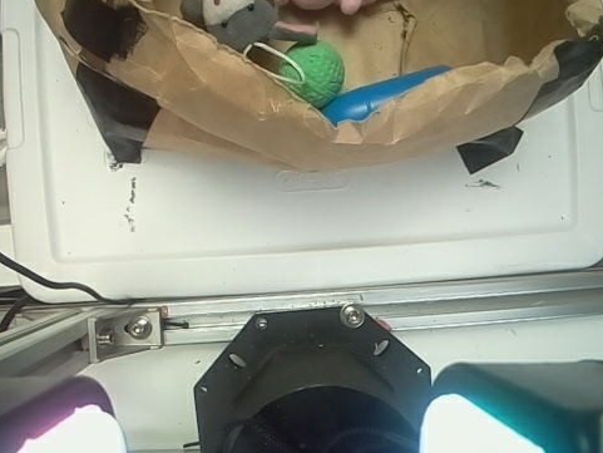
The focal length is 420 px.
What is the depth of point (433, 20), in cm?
26.8
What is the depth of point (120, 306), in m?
0.31
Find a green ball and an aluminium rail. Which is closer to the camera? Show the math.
Green ball: at (315, 70), depth ~ 24.2 cm
Aluminium rail: at (214, 318), depth ~ 30.5 cm
Depths: 24.2 < 30.5
Closer: green ball
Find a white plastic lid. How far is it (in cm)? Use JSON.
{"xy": [315, 221], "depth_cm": 29.1}
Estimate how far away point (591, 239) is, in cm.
27.1
